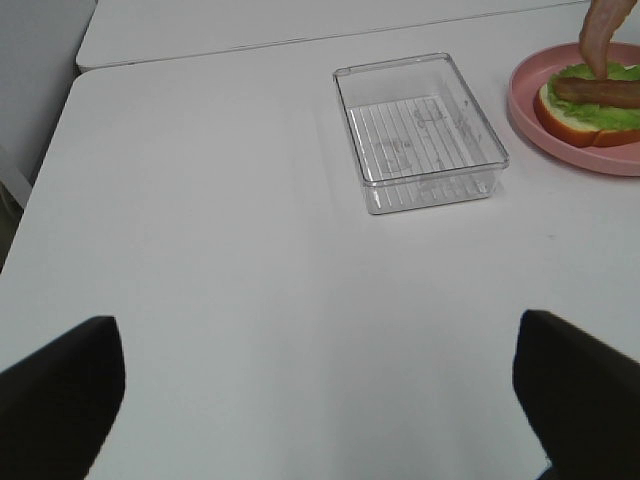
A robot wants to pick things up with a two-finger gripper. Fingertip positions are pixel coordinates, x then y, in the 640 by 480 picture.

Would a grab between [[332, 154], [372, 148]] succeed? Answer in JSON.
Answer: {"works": true}

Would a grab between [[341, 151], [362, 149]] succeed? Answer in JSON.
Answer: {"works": true}

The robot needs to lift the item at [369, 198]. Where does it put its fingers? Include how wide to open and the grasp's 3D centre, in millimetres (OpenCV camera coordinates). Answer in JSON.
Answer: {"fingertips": [[439, 119], [490, 117]], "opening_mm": 53, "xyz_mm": [156, -106, 527]}

